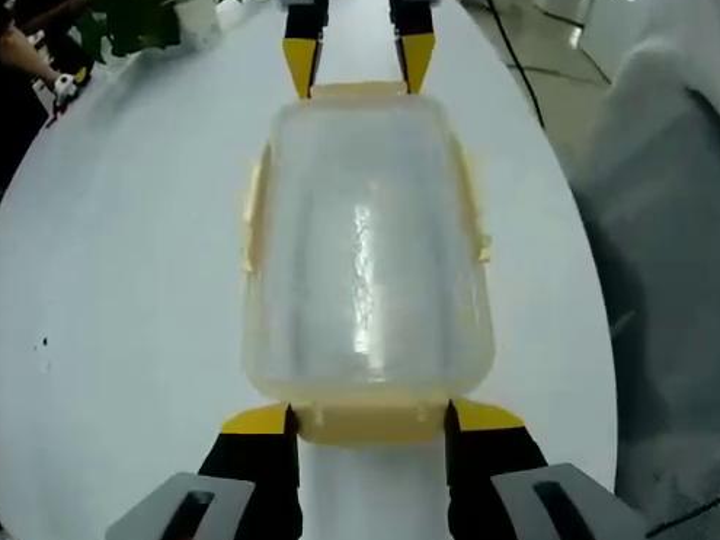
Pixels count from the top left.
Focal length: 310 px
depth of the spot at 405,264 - 20cm.
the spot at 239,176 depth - 27cm.
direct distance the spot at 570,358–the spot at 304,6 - 30cm.
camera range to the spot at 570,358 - 19cm.
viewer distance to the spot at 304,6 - 13cm.
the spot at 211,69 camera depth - 37cm.
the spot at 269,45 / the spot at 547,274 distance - 49cm.
